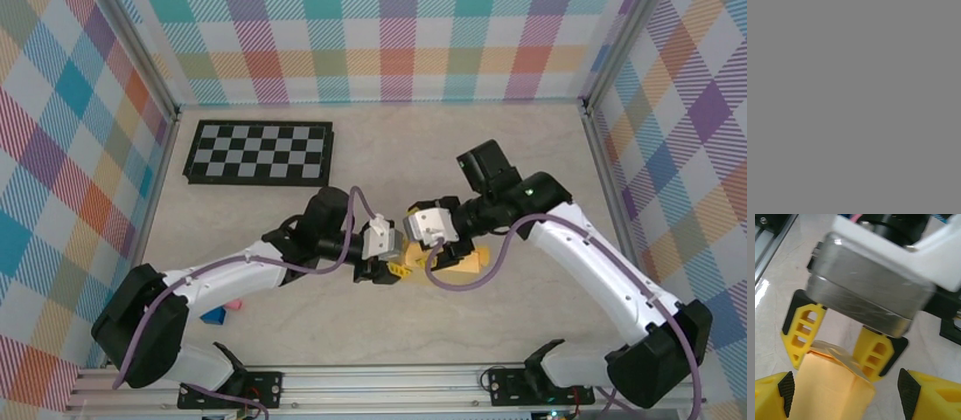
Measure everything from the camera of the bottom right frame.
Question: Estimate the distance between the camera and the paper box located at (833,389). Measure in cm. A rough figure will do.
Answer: About 11 cm

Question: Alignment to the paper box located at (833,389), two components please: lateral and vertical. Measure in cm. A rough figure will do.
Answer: 1 cm to the left / 2 cm down

